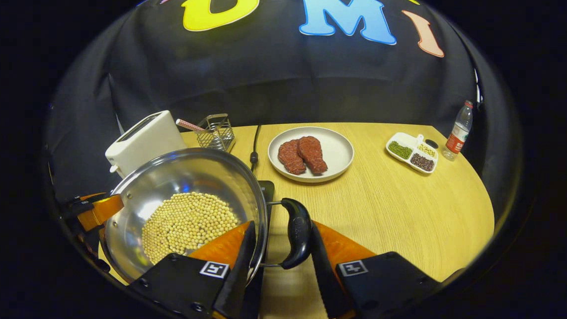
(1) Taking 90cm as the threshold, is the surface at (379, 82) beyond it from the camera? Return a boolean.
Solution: false
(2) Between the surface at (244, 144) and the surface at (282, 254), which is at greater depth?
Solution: the surface at (244, 144)
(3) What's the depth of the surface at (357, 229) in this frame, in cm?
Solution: 22.8cm
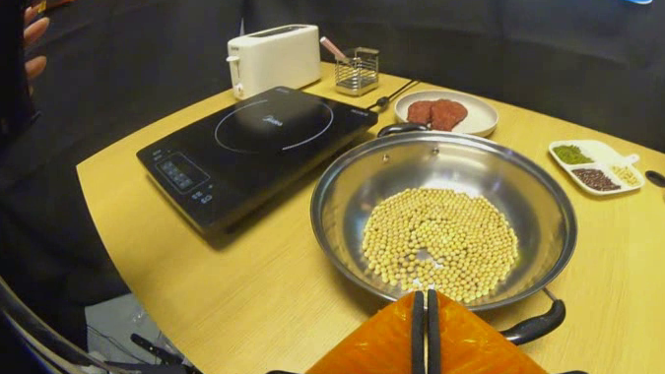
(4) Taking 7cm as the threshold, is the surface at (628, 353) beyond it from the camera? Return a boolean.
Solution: true
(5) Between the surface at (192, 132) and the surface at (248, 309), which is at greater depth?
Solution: the surface at (192, 132)
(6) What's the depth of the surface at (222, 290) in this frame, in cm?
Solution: 31.2cm
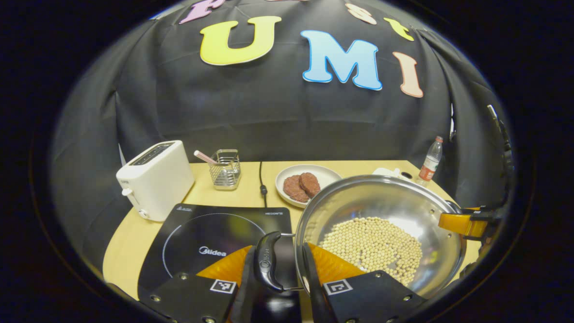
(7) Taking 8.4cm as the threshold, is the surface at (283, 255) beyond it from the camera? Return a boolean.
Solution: true
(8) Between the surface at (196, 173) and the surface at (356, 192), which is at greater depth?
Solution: the surface at (196, 173)
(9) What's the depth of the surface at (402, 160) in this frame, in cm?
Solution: 72.4cm
